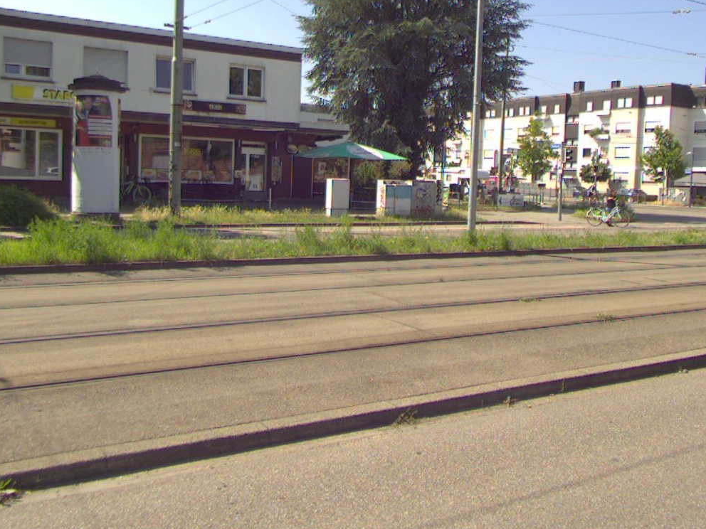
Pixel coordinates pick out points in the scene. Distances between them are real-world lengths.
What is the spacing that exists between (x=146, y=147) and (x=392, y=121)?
1561cm

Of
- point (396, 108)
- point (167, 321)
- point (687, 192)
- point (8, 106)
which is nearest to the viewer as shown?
point (167, 321)

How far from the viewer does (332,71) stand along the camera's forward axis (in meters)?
45.4

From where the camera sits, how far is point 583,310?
28.5 feet

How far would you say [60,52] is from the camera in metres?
25.4

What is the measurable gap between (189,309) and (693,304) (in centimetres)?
640

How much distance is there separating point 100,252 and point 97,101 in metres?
11.0

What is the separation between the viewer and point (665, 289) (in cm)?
1074

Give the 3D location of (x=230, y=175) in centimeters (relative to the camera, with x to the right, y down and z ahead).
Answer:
(-574, -399, 3220)

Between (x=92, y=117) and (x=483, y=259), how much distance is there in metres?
12.6

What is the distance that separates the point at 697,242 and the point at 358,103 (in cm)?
2811

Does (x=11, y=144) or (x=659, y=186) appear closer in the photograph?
(x=11, y=144)

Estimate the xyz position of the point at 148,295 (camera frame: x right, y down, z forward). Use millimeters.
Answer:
(-2472, 356, 8335)

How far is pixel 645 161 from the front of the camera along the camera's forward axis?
7098 centimetres

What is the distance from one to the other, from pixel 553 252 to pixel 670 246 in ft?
14.2

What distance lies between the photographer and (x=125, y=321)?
7.04 meters

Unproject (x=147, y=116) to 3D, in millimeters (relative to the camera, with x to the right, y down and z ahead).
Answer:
(-8957, -6169, 29592)

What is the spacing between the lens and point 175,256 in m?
10.9

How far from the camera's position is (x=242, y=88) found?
2993cm

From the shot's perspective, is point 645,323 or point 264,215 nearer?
point 645,323

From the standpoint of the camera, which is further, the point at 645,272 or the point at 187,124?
the point at 187,124

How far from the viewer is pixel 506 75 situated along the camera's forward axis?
135 ft

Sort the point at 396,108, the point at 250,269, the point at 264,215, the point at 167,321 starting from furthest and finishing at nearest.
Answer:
the point at 396,108
the point at 264,215
the point at 250,269
the point at 167,321
